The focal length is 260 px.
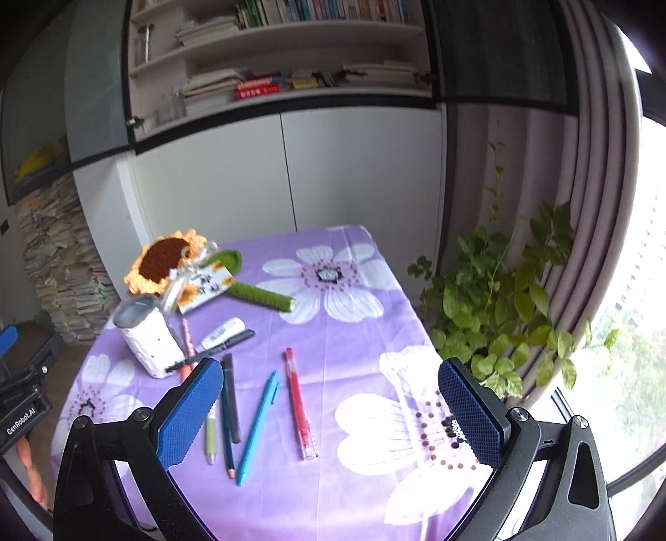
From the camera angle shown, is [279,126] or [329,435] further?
[279,126]

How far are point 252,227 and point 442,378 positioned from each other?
0.795m

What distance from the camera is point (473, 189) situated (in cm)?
71.0

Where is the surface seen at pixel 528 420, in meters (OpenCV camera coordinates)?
(0.065, 0.045, 0.057)

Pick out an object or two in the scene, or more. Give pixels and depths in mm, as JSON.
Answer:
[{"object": "leafy houseplant", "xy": [500, 300], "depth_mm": 508}, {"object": "red pen", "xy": [299, 403], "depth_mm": 247}, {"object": "table", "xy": [354, 291], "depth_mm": 407}]

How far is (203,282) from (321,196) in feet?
1.624

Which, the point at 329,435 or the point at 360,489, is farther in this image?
the point at 329,435

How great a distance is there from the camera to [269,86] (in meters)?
0.571

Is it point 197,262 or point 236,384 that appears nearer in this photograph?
point 236,384

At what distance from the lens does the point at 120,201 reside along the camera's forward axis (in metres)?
0.587

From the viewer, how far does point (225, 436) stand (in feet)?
0.712

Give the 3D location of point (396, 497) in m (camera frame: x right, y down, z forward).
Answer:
(0.055, 0.182, 0.159)

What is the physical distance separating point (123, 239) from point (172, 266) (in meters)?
0.473

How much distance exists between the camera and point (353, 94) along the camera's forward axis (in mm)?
620

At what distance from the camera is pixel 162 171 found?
0.629 m

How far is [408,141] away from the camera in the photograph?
0.701 meters

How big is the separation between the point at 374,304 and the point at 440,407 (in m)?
0.187

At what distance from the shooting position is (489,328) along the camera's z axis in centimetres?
54.0
